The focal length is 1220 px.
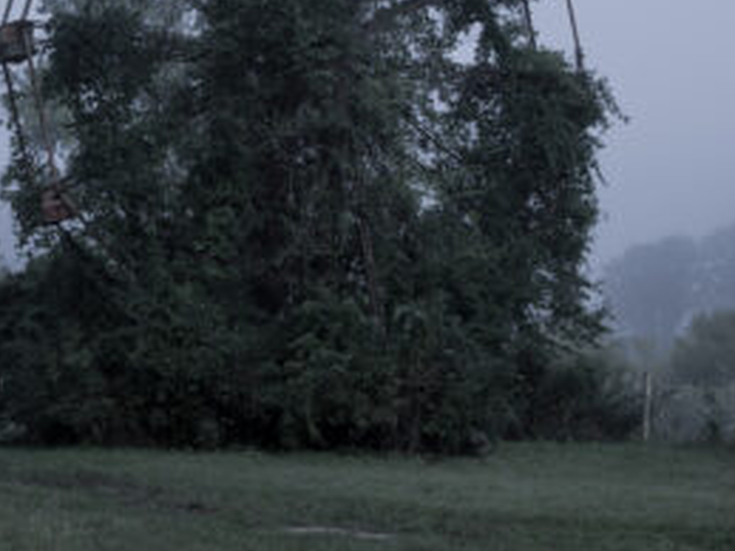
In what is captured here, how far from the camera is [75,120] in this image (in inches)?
870

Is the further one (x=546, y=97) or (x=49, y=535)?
(x=546, y=97)

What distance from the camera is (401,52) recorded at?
22949mm

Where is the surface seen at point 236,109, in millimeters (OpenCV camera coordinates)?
(-2344, -2963, 21551)

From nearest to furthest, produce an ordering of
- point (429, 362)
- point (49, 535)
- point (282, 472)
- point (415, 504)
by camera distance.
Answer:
point (49, 535), point (415, 504), point (282, 472), point (429, 362)

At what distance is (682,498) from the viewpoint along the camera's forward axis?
45.2ft

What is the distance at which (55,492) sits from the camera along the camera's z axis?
13.4 m

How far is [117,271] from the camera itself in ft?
69.1

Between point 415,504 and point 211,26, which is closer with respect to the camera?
point 415,504

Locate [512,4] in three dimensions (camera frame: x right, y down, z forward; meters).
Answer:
(2.80, -5.37, 24.58)

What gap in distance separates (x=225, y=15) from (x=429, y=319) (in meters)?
6.50

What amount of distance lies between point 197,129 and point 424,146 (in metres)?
4.22

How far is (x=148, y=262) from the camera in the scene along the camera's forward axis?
2093 centimetres

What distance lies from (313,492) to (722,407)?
36.9 feet

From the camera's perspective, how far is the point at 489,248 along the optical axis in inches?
888

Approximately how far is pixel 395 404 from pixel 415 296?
2332 mm

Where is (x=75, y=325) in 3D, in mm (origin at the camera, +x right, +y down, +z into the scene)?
(-5115, 871, 20835)

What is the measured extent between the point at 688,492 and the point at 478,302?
26.1ft

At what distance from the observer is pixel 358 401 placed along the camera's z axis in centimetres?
1971

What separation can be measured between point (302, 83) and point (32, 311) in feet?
20.7

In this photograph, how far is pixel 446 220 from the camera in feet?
73.6

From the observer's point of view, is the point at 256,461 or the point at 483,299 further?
the point at 483,299

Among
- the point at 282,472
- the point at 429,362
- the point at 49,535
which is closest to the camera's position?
the point at 49,535
